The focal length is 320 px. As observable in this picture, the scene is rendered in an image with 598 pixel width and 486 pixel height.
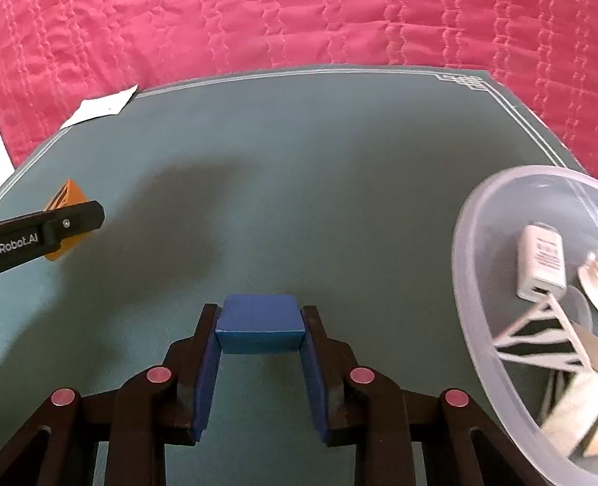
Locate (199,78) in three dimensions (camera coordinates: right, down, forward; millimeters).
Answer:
(-170, -292, 496)

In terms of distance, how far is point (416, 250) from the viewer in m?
0.192

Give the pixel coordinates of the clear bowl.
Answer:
[481,347]

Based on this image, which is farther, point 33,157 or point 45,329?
point 33,157

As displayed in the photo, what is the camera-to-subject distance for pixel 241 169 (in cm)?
27.0

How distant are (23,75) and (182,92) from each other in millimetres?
487

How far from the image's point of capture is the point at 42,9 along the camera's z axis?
372mm

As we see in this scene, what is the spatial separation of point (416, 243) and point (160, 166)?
243 mm

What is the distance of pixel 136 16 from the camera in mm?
416

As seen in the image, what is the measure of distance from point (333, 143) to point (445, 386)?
0.738 ft

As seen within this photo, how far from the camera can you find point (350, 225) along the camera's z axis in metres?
0.212

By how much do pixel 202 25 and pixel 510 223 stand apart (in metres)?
0.528

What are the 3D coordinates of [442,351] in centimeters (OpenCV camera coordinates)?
(7.4, 5.5, 14.5)

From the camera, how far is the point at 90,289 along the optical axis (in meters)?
0.188

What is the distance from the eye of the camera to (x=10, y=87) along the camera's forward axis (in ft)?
1.602

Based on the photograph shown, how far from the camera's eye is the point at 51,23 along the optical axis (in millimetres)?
399

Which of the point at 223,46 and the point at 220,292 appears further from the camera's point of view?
the point at 223,46
